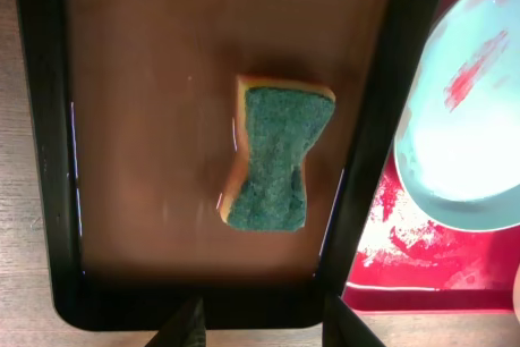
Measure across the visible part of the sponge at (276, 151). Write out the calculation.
True span ~ 9.2 cm
Edge pixels: (265, 230), (288, 80)
Apparent span = sqrt((288 - 265)**2 + (230 - 80)**2) = 152 px
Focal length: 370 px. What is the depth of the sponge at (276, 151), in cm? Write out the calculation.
Distance from the camera = focal length * true span / apparent span = 370 * 9.2 / 152 = 22.4 cm
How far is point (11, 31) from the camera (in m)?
0.19
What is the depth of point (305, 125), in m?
0.21
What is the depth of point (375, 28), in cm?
21.6
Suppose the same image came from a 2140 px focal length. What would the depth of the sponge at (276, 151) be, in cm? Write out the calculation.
Distance from the camera = focal length * true span / apparent span = 2140 * 9.2 / 152 = 129.5 cm
